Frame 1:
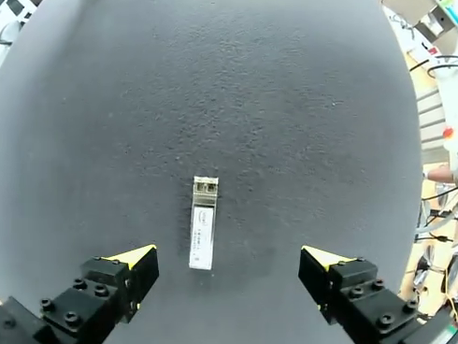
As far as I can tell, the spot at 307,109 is 12cm from the camera.
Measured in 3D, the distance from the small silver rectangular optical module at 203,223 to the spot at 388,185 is 15cm.
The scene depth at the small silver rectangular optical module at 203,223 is 11cm.
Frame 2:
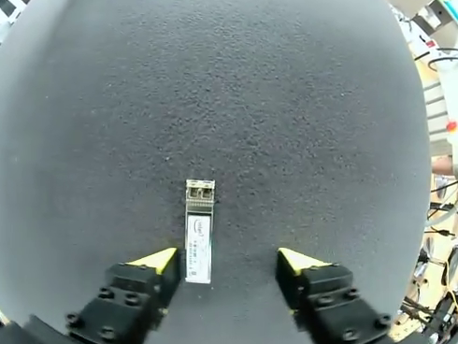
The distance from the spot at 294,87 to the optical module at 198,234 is 10cm.
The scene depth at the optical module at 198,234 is 9cm.
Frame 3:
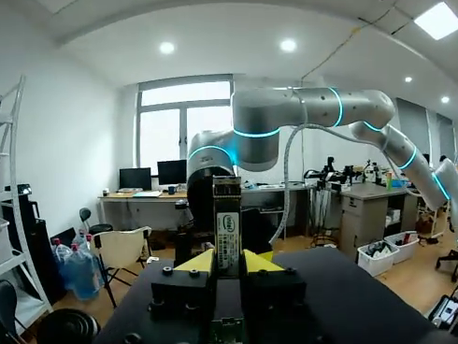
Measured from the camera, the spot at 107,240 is 110cm away.
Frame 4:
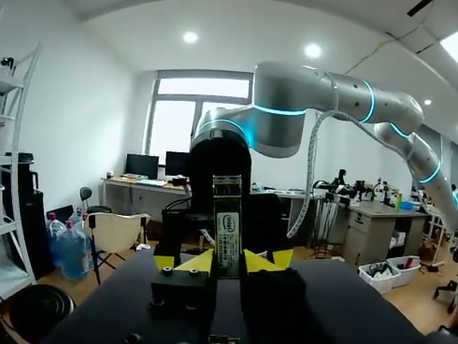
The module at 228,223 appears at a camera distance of 10cm.
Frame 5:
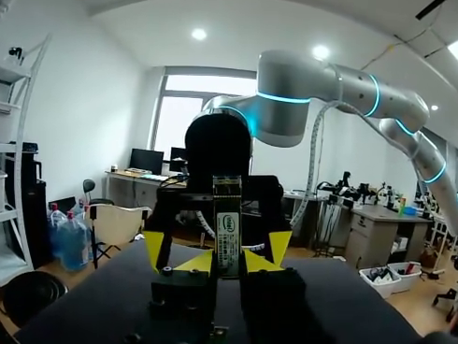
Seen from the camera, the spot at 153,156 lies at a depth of 293cm.
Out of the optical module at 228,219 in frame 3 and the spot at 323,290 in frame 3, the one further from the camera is the spot at 323,290 in frame 3.
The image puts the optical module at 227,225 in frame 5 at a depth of 10cm.
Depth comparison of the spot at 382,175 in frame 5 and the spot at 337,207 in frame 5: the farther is the spot at 382,175 in frame 5.
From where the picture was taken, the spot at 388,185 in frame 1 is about 12cm away.
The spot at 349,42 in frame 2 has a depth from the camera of 11cm.
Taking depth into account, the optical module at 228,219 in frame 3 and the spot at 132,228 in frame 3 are 336cm apart.
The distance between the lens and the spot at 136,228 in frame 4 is 125cm.
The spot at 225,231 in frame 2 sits 10cm from the camera.
